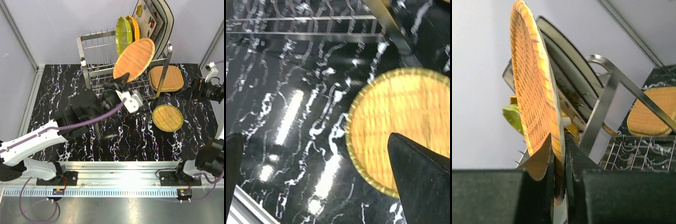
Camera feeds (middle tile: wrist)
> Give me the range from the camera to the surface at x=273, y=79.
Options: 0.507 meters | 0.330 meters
0.507 meters
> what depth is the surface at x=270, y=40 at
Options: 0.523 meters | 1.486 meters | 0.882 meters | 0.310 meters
0.523 meters
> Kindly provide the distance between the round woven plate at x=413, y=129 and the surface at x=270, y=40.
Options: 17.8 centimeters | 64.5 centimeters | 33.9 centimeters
33.9 centimeters
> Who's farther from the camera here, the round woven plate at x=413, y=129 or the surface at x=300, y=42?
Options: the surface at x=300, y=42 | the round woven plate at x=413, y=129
the surface at x=300, y=42
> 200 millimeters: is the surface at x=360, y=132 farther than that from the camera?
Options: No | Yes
Yes
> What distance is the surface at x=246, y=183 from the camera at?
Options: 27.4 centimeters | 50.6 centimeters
50.6 centimeters
